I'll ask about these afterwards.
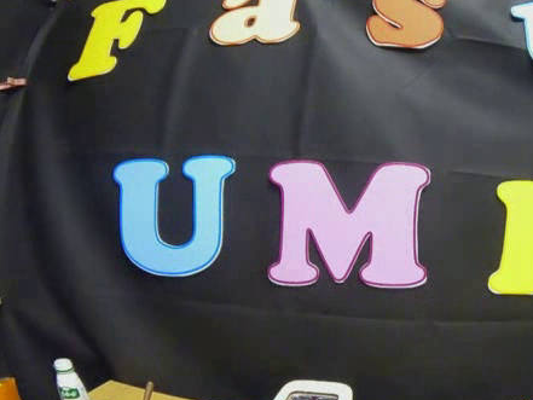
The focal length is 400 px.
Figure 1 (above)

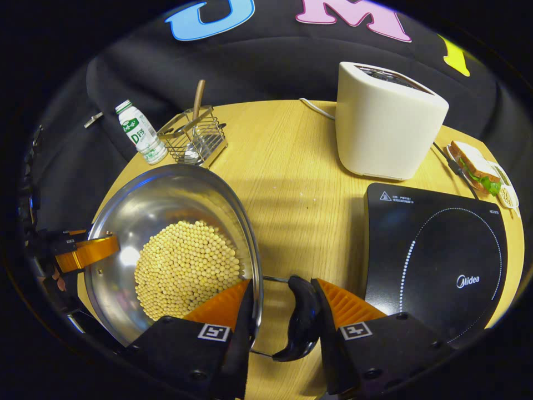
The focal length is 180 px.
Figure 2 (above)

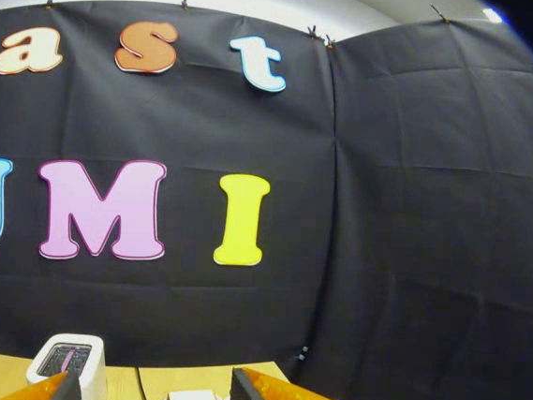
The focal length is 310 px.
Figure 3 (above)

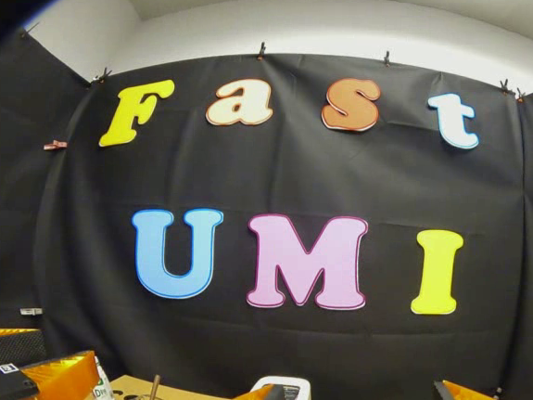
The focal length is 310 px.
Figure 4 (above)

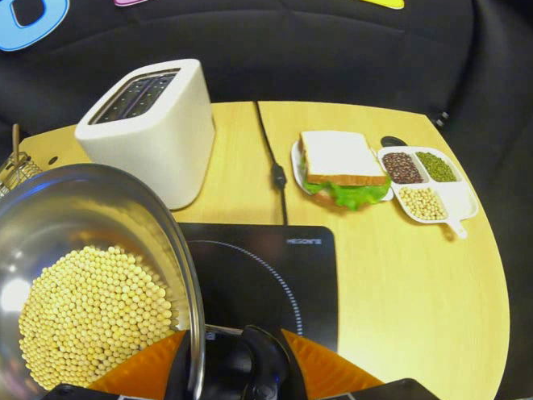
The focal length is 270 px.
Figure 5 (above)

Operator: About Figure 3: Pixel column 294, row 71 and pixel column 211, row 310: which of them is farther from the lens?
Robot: pixel column 294, row 71
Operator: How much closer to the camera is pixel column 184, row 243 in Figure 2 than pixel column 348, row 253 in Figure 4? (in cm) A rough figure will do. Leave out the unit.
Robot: 67
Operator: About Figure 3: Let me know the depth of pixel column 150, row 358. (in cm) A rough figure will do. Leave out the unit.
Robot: 77
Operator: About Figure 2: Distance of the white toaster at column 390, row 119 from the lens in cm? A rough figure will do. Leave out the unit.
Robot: 14
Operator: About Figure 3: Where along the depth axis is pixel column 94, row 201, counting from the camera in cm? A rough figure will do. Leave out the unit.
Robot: 74
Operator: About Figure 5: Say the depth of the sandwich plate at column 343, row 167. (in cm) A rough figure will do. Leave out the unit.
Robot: 31
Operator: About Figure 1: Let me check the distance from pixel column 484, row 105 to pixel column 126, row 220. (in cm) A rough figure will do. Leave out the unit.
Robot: 94
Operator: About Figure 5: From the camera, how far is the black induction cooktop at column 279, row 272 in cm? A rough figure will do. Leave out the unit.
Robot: 23
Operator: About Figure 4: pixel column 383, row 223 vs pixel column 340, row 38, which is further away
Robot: pixel column 340, row 38
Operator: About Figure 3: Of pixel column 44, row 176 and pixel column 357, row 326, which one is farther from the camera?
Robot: pixel column 357, row 326
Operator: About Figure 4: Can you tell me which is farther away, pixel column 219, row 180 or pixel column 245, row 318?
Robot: pixel column 219, row 180
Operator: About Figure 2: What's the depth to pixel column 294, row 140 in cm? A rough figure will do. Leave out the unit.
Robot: 32
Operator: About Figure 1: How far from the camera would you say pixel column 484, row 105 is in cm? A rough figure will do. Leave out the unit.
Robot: 81
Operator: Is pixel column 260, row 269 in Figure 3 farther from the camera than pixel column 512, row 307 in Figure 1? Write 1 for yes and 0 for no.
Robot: 1
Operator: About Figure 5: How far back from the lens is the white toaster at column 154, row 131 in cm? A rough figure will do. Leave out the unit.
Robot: 23
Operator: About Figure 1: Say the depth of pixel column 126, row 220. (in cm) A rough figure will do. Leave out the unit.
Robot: 96
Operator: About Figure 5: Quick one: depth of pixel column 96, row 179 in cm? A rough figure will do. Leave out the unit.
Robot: 16
